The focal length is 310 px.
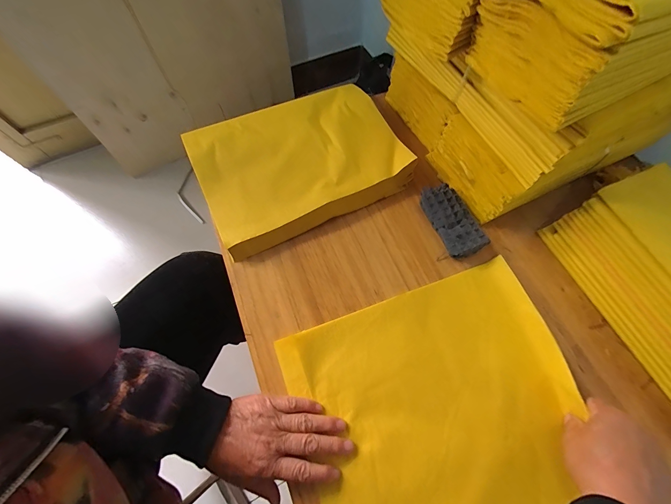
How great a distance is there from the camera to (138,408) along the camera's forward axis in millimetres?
283

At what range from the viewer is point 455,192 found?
0.437 m

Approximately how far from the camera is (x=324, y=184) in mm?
434

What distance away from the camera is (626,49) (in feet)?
0.749

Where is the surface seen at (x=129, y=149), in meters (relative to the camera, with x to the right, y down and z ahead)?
(-0.628, -0.314, 0.934)

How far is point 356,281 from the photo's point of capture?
407mm

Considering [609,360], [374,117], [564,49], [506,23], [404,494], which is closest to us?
[564,49]

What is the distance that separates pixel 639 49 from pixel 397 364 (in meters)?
0.355

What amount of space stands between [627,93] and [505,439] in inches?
14.43

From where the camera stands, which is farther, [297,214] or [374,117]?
[374,117]

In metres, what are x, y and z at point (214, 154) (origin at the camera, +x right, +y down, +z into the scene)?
(-0.179, -0.144, 0.451)

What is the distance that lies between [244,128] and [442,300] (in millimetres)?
379

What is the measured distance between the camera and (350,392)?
1.156ft

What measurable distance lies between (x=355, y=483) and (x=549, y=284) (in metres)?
0.346

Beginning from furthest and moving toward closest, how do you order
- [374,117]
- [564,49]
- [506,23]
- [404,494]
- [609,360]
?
1. [374,117]
2. [609,360]
3. [404,494]
4. [506,23]
5. [564,49]

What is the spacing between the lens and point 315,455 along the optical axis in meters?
0.317

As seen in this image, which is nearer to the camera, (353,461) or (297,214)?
(353,461)

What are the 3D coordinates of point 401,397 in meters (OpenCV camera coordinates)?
(0.075, 0.165, 0.348)

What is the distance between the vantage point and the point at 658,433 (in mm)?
344

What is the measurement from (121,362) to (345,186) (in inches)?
12.94

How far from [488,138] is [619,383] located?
1.088ft

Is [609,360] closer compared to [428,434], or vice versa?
[428,434]

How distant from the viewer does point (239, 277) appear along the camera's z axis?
0.404 metres
